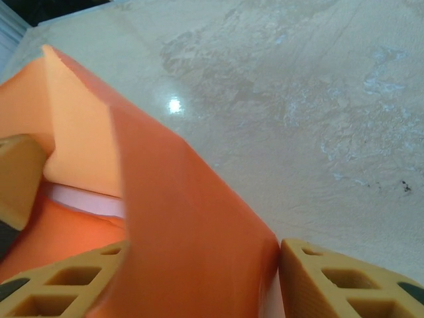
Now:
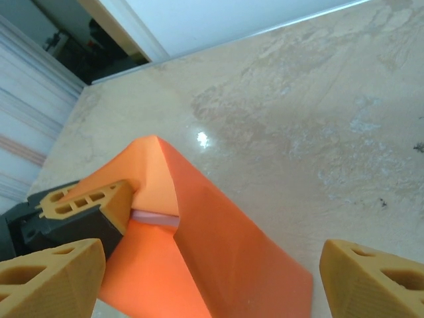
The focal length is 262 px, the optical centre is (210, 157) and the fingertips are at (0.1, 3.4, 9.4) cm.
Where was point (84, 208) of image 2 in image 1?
out of view
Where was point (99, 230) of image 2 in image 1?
out of view
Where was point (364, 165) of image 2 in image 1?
[382, 137]
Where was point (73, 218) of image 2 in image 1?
out of view
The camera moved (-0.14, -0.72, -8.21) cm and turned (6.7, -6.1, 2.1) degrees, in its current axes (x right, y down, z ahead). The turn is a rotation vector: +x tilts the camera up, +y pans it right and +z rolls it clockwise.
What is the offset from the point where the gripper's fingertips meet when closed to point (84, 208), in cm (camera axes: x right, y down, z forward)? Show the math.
Match in image 1: out of view, so can't triangulate
Depth by eye ≈ 18.2 cm
Right of the camera = (x − centre x) × depth / focal length = (84 − 210) × 18.2 / 262 = -8.8 cm
Down from the camera = (y − centre y) × depth / focal length = (208 − 157) × 18.2 / 262 = 3.5 cm
From the fingertips = (right, down, depth) − fingertips = (-8.8, 3.5, 18.2) − (0.1, 3.4, 9.4) = (-8.9, 0.1, 8.8) cm
Would closing now pinch that exact spot? no
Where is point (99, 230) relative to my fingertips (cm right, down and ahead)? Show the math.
Match in image 1: out of view, so can't triangulate
Depth by eye ≈ 18.2 cm
Right of the camera = (x − centre x) × depth / focal length = (99 − 210) × 18.2 / 262 = -7.7 cm
Down from the camera = (y − centre y) × depth / focal length = (230 − 157) × 18.2 / 262 = 5.1 cm
From the fingertips = (right, down, depth) − fingertips = (-7.7, 5.1, 18.2) − (0.1, 3.4, 9.4) = (-7.8, 1.7, 8.8) cm
Would closing now pinch that exact spot? no
